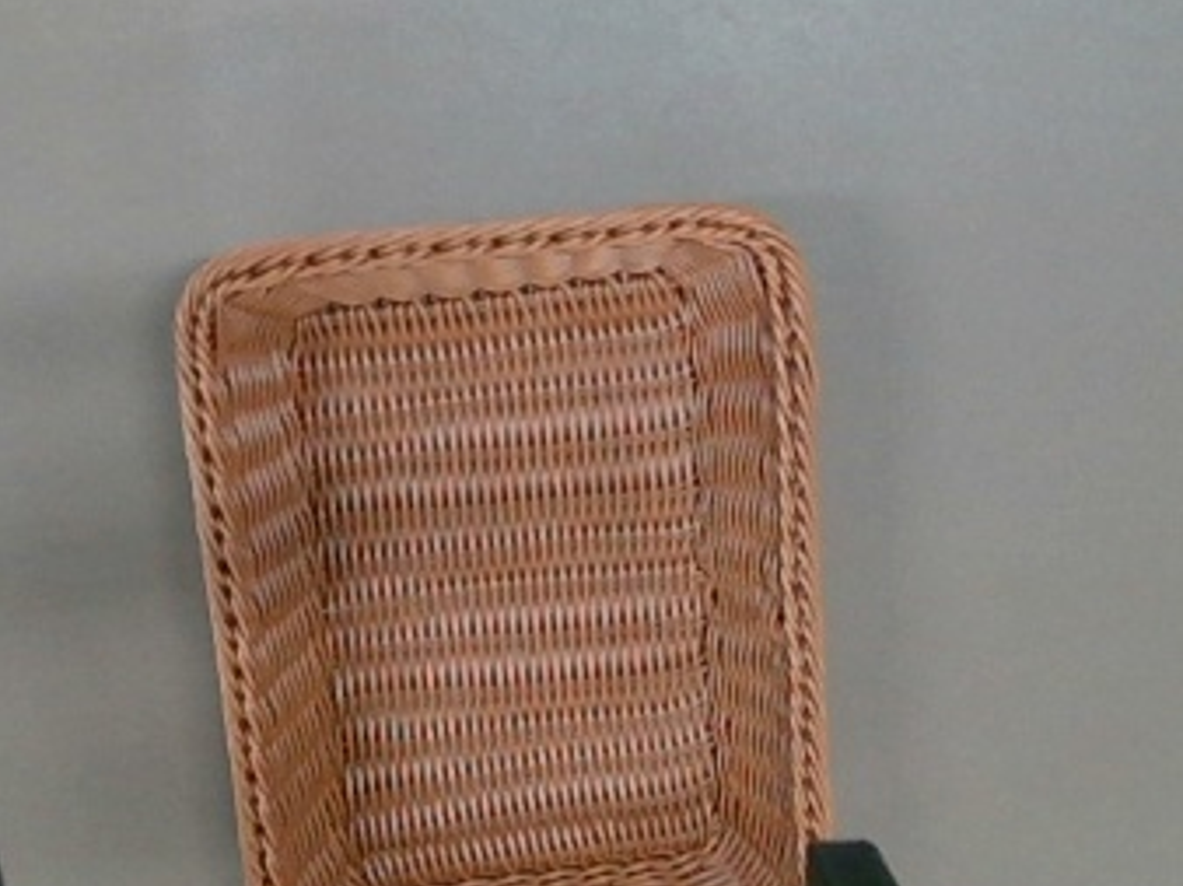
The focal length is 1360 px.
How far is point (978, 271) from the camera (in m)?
0.571
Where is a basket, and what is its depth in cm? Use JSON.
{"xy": [502, 460], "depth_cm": 57.9}
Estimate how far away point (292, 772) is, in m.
0.578
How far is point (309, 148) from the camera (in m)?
0.558
